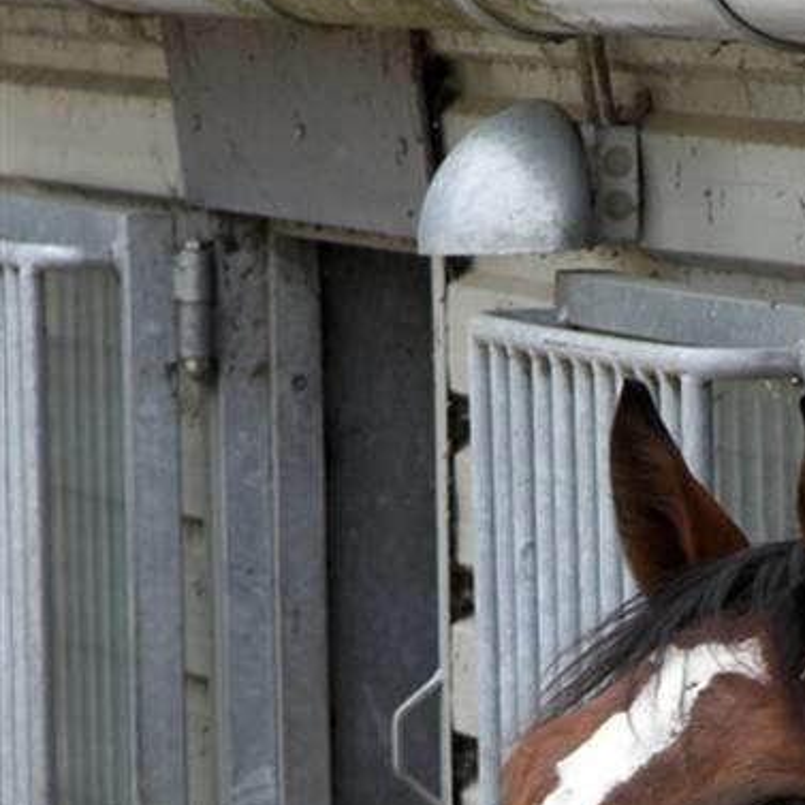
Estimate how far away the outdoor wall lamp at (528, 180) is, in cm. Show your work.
Endpoints: (424, 194), (643, 194)
Physical size ≈ 29.2 cm
Size in pixels = 643 - 424 = 219 px
Focal length ≈ 8560 px
Depth = focal length × physical size / size in pixels = 8560 × 29.2 / 219 = 1141.3 cm
